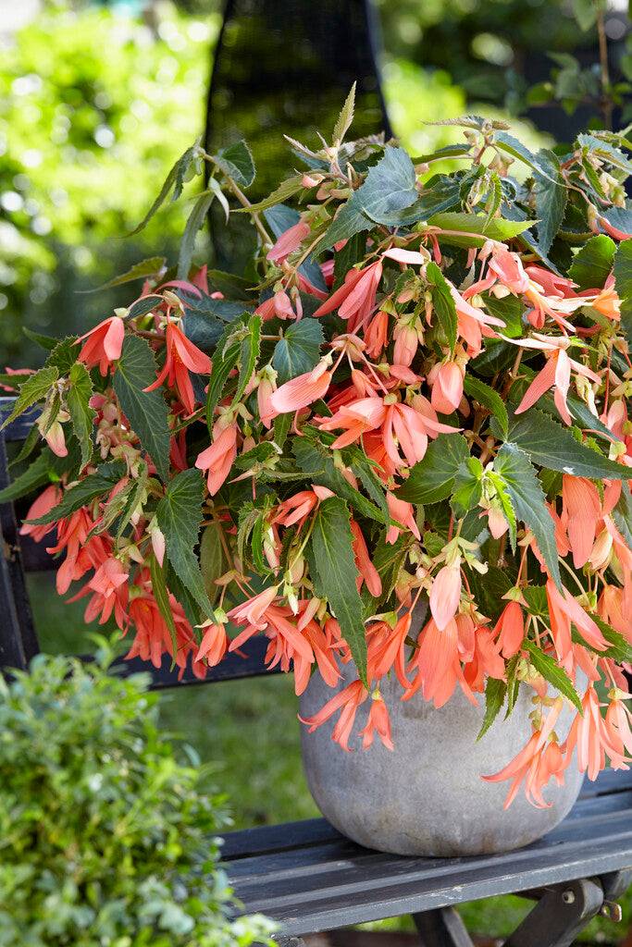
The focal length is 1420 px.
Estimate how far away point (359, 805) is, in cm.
132.2
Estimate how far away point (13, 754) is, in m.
0.903
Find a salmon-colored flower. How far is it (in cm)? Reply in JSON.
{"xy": [181, 365], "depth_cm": 115.3}
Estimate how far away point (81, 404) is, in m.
1.115
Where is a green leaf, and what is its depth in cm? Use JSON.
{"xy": [340, 574], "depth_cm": 106.6}
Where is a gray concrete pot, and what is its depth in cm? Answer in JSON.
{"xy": [427, 777], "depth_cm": 129.1}
